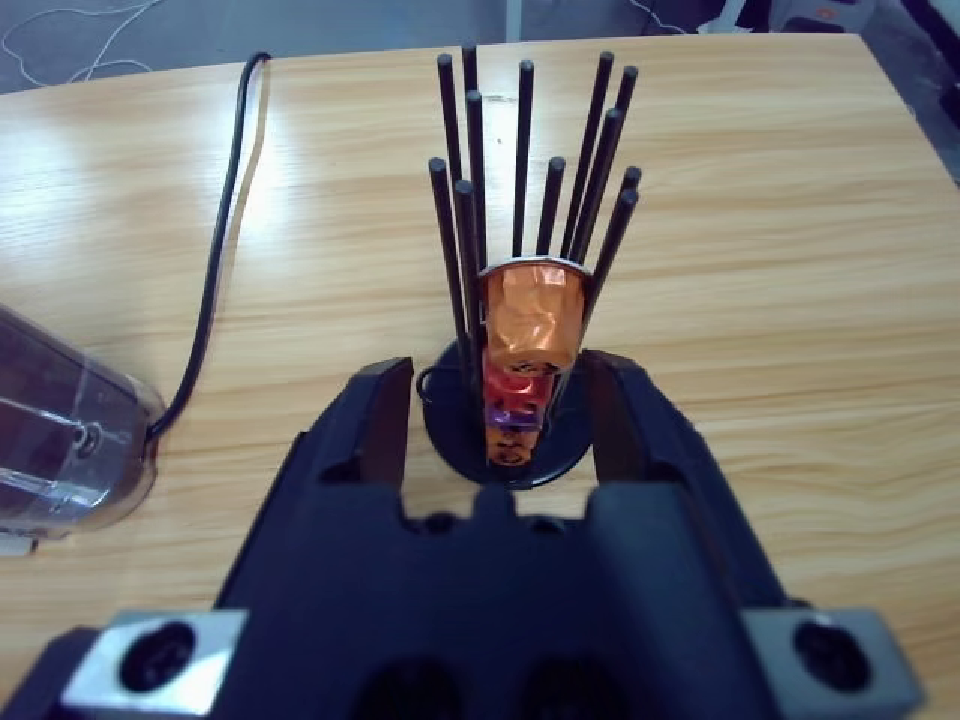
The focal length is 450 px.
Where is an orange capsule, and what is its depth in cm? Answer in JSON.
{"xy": [534, 296], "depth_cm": 10.6}
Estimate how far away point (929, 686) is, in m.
0.23
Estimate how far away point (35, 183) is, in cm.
35.2
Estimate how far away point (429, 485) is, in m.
0.27
